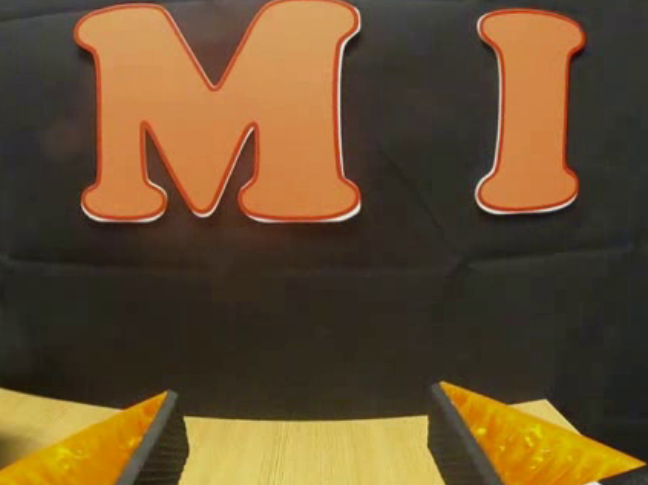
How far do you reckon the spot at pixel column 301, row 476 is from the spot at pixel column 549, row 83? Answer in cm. 65.7 centimeters.
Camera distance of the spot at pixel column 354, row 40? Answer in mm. 526 millimeters.
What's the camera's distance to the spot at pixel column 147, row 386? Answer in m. 0.674 meters.
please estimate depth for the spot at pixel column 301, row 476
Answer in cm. 57.7 centimeters.
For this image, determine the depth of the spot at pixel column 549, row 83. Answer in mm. 554 millimeters.
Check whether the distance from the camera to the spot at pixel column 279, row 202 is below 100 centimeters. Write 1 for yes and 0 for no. 1
